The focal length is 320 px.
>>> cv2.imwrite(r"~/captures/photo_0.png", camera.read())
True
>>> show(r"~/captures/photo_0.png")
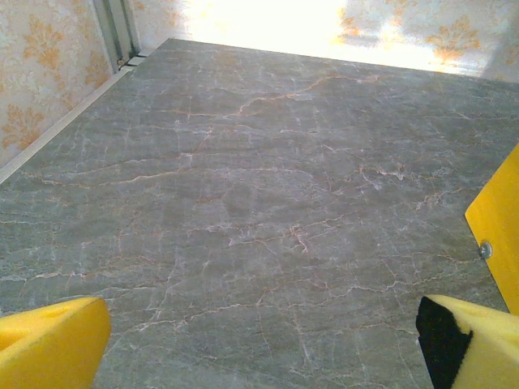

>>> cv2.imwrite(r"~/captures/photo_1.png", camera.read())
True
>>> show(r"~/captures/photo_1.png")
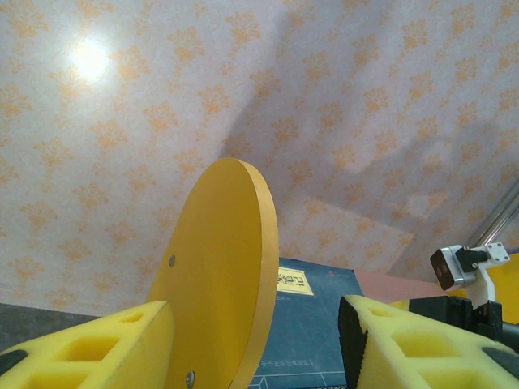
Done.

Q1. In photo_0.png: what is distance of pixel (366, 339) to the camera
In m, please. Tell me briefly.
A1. Pixel (366, 339) sits 0.168 meters from the camera.

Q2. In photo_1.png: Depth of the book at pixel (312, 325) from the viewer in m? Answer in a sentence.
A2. In camera coordinates, the book at pixel (312, 325) has a depth of 0.271 meters.

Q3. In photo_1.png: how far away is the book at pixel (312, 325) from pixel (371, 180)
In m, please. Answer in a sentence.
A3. Going straight from pixel (371, 180) to the book at pixel (312, 325) covers 0.490 meters.

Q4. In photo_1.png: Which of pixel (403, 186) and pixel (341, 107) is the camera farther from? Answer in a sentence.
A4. Of pixel (403, 186) and pixel (341, 107), the one sitting further away is pixel (403, 186).

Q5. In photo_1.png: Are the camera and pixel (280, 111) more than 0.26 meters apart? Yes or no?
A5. Yes

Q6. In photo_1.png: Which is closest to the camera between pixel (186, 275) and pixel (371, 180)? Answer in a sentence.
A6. In the depth comparison of pixel (186, 275) and pixel (371, 180), the closer one is pixel (186, 275).

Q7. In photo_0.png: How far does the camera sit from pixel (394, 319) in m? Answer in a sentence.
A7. Relative to the camera, pixel (394, 319) sits at a depth of 0.176 meters.

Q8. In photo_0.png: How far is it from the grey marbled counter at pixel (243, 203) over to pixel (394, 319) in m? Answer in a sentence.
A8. The segment joining the grey marbled counter at pixel (243, 203) and pixel (394, 319) has a length of 0.121 meters.

